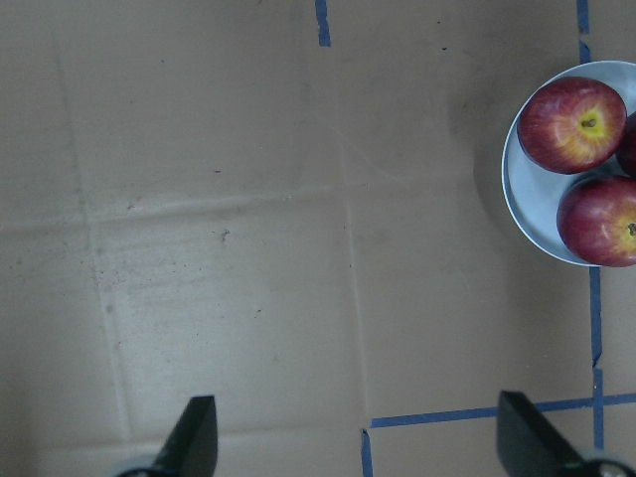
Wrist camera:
camera proximity the point at 93,258 vs the point at 210,408	the point at 210,408
direct distance the point at 464,283–the point at 210,408	36 centimeters
the point at 94,213 depth value	45 centimeters
the point at 317,171 z-depth	44 centimeters
the point at 464,283 distance from viewpoint	45 centimeters
estimated 3D distance, the point at 94,213 to the point at 390,54	32 centimeters
the point at 390,54 distance from lens	42 centimeters
camera depth of the point at 281,348	46 centimeters
